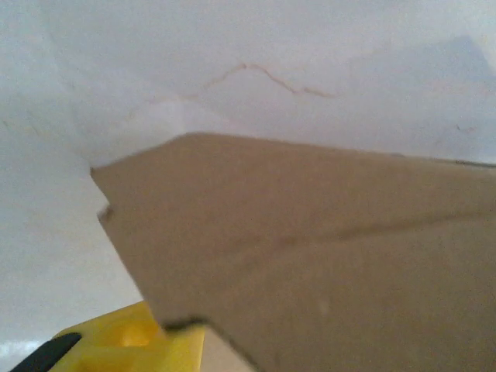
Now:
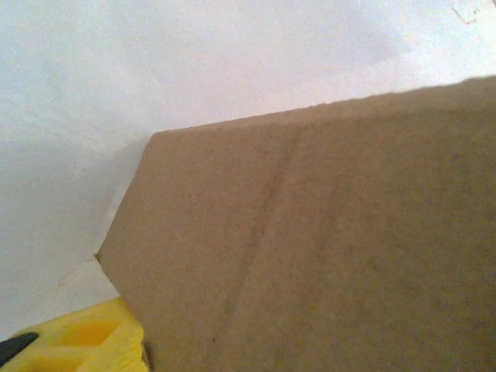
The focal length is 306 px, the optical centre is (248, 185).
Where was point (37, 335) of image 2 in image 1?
on the gripper
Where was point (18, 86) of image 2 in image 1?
out of view
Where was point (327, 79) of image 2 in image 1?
out of view
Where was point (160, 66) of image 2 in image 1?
out of view
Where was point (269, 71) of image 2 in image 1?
out of view
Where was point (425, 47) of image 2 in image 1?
out of view
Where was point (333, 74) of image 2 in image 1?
out of view
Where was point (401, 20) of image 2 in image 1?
out of view
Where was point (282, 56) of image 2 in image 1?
out of view
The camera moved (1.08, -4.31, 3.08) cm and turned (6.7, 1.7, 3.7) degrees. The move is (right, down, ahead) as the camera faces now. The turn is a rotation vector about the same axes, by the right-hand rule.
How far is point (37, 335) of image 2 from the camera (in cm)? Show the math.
Same point in image 1: it moves with the camera, so can't triangulate
Estimated depth ≈ 6.4 cm
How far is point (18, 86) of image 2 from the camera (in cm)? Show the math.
Same point in image 1: out of view, so can't triangulate
Estimated depth ≈ 9.3 cm
